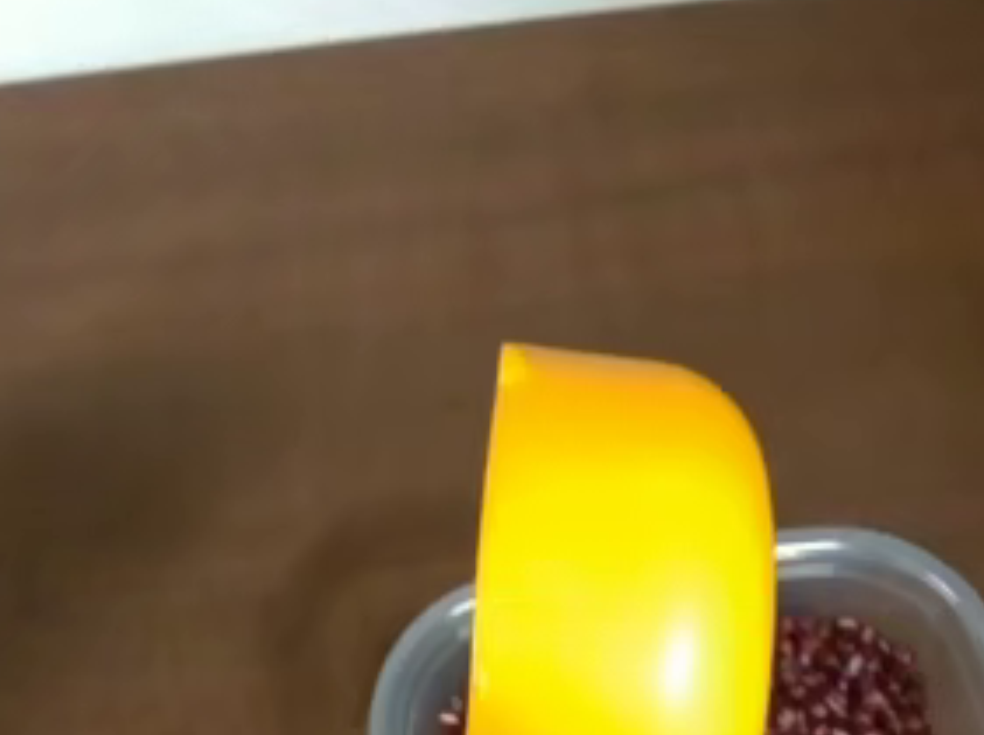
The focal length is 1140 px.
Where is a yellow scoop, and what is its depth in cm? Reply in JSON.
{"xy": [625, 575], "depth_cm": 11.1}
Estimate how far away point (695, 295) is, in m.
0.426
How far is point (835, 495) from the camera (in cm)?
38.6
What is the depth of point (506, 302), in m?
0.426
